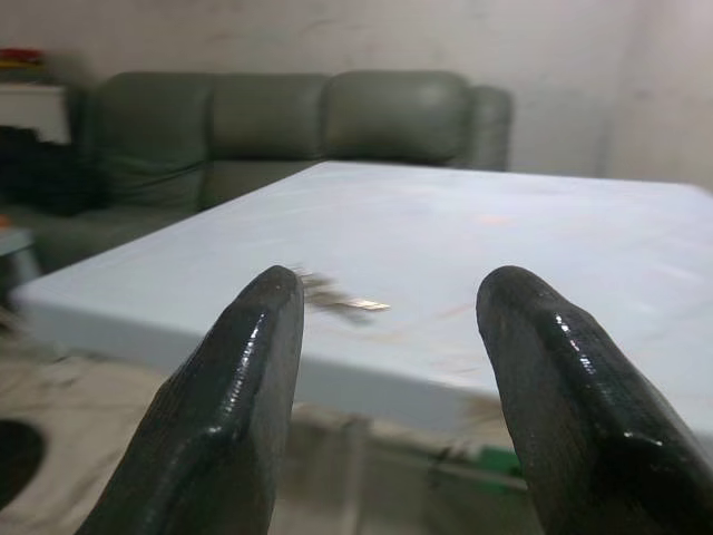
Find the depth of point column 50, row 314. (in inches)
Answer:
12.9
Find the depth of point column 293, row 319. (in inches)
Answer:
3.4
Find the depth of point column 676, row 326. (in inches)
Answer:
13.2
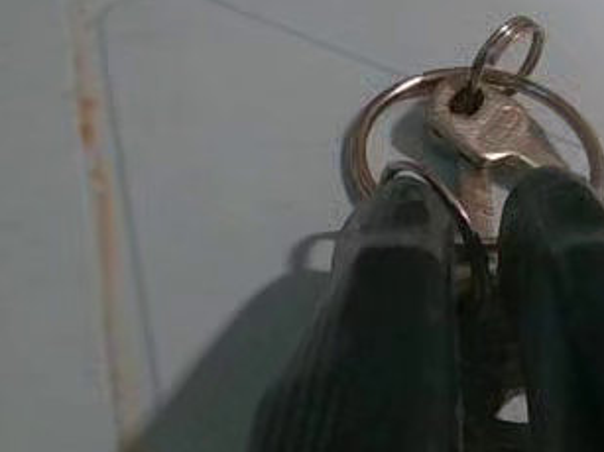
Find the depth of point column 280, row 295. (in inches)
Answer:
4.1
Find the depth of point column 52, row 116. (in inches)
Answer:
4.7
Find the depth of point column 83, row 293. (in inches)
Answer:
4.0
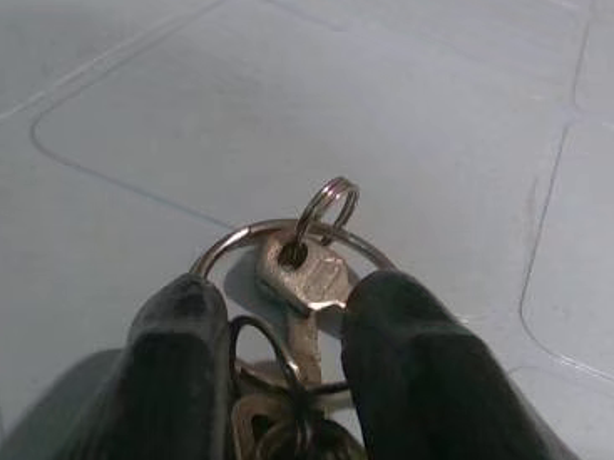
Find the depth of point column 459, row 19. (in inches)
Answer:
9.3
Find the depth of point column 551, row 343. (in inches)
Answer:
5.3
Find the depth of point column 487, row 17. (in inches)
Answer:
9.6
